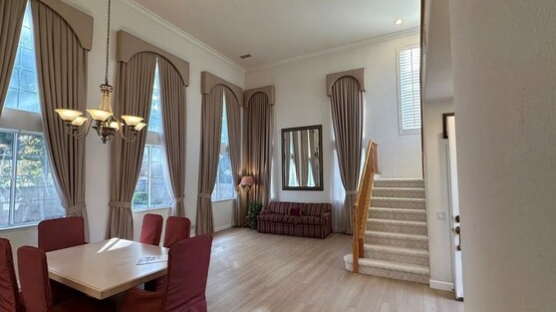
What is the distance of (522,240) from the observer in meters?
0.51

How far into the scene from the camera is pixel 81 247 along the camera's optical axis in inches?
113

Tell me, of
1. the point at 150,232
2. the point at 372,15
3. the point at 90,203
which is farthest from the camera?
the point at 372,15

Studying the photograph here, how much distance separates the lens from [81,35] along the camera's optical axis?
4191mm

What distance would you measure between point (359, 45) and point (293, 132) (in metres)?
2.79

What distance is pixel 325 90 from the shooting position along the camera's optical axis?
7.06 m

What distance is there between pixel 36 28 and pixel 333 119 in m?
5.61

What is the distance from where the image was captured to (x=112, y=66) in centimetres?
470

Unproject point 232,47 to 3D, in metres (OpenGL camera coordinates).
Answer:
(-1.14, 2.77, -6.87)

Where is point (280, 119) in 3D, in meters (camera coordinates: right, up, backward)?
(0.09, 1.06, -7.65)

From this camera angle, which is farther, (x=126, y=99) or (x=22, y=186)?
(x=126, y=99)

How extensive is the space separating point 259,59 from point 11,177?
5817 millimetres

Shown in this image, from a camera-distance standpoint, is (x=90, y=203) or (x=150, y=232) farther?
(x=90, y=203)

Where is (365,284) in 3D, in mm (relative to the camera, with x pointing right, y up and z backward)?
(1184, -1739, -3504)

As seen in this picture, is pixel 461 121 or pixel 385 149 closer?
pixel 461 121

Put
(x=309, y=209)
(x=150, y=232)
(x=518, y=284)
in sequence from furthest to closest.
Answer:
(x=309, y=209), (x=150, y=232), (x=518, y=284)

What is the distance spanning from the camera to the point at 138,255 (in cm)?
260

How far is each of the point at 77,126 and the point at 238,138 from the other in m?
5.10

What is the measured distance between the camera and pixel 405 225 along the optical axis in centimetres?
418

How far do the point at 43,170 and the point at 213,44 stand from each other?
4.46 m

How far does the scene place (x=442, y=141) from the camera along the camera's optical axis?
10.8ft

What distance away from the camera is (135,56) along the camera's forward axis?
503 centimetres

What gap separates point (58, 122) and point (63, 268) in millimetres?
2515
